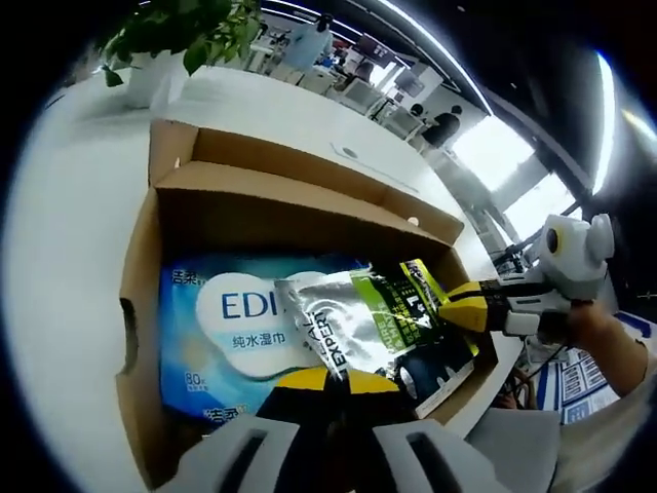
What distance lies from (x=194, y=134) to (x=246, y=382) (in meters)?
0.232

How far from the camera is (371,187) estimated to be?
321 mm

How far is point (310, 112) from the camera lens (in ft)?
1.683

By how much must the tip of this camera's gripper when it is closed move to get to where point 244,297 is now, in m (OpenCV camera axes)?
(-0.058, -0.031, 0.006)

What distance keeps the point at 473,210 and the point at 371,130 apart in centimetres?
227.7

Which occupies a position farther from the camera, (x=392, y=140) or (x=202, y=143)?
(x=392, y=140)

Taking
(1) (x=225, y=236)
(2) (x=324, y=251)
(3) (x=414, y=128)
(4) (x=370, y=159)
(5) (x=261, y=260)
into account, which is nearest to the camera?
(1) (x=225, y=236)

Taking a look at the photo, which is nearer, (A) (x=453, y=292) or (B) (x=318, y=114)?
(A) (x=453, y=292)

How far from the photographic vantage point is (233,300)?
125mm

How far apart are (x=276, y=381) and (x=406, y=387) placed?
0.281ft

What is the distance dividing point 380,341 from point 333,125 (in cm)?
60.0

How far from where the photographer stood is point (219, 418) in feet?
0.279

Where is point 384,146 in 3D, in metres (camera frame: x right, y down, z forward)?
(0.165, -0.436, 0.680)

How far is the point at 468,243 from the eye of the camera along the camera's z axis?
0.623 meters

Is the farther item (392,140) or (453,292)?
(392,140)

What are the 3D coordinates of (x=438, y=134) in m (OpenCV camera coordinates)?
(1.544, -2.057, 2.611)

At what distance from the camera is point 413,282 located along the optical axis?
190 millimetres

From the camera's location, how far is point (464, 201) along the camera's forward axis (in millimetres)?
2561

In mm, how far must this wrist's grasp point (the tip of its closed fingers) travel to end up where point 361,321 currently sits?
28

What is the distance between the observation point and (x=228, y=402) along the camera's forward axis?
94 millimetres

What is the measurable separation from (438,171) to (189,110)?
4.824 meters

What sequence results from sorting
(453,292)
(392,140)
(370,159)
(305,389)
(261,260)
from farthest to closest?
(392,140)
(370,159)
(453,292)
(261,260)
(305,389)

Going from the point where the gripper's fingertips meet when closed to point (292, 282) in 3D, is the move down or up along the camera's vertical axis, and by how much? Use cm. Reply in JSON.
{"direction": "up", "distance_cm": 4.0}

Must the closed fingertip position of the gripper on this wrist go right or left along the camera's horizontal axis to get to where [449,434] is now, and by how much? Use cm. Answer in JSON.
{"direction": "right", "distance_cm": 3.9}

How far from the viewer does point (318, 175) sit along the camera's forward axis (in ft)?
0.884

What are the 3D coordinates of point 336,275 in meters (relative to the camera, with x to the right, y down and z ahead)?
(-0.002, 0.006, 0.157)

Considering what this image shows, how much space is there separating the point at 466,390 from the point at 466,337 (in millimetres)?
55
